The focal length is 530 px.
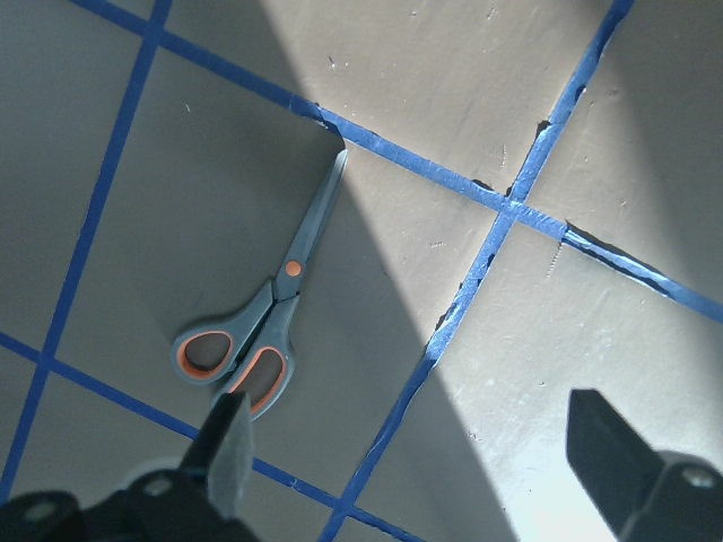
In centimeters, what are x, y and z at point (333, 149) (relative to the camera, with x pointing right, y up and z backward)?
(-2.2, 7.3, -32.1)

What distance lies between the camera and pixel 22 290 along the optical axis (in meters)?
0.368

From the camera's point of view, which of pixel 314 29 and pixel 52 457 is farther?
pixel 52 457

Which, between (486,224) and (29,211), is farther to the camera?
(29,211)

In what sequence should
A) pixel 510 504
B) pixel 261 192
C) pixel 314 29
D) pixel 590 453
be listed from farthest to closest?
pixel 510 504
pixel 261 192
pixel 314 29
pixel 590 453

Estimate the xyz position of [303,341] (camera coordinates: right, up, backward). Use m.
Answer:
(-0.045, -0.048, -0.354)

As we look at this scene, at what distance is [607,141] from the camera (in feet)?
0.993

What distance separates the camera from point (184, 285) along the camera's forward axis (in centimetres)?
35.4

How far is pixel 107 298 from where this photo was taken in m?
0.363

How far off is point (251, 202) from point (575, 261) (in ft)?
0.670

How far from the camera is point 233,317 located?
34.8cm

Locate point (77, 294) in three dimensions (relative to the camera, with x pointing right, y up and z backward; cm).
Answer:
(-20.3, -1.7, -36.5)

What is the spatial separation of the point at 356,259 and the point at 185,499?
0.820 ft

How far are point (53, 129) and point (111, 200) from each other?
0.056 metres

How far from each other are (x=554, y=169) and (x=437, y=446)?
0.198 metres

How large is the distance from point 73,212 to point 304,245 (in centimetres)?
15.8

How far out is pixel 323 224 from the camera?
1.084 ft

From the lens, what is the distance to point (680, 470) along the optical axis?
0.327ft

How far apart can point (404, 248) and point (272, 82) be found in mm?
128

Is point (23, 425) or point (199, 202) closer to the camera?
point (199, 202)

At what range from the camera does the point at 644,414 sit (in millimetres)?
341

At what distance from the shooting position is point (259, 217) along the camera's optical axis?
0.337m

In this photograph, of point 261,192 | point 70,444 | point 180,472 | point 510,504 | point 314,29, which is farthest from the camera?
point 70,444
